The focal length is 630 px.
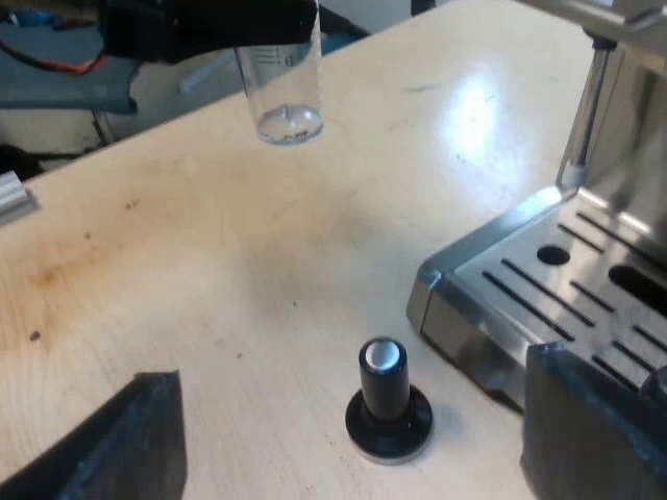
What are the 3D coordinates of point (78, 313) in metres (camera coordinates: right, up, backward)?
(-0.191, -0.037, -0.465)

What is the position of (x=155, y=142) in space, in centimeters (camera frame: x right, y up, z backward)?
(-17.9, 11.5, -61.4)

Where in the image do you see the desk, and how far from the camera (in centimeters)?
(208, 271), 48.1 centimeters

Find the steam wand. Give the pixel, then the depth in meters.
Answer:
(584,104), 0.355 meters

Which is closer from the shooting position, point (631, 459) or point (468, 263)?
point (631, 459)

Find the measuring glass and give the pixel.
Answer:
(281, 89)

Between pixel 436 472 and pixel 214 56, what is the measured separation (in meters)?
2.190

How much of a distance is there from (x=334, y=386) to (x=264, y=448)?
0.056 m

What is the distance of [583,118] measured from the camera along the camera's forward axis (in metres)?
0.358

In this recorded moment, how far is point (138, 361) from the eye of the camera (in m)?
0.426

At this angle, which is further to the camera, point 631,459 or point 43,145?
point 43,145

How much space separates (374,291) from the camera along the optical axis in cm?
44.8

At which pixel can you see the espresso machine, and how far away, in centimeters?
[615, 219], 39.3 centimeters

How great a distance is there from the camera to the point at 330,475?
35.4 cm

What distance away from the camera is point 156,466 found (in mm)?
98

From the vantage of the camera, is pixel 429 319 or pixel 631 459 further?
pixel 429 319

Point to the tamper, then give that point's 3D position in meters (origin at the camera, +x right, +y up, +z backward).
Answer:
(386, 401), at (0.023, -0.073, -0.333)

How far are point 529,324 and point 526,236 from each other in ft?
0.229

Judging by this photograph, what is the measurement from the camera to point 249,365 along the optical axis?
41.4 cm

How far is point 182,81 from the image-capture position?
2.166 metres

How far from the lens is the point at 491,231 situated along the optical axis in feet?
1.318

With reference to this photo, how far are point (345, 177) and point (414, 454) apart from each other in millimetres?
267
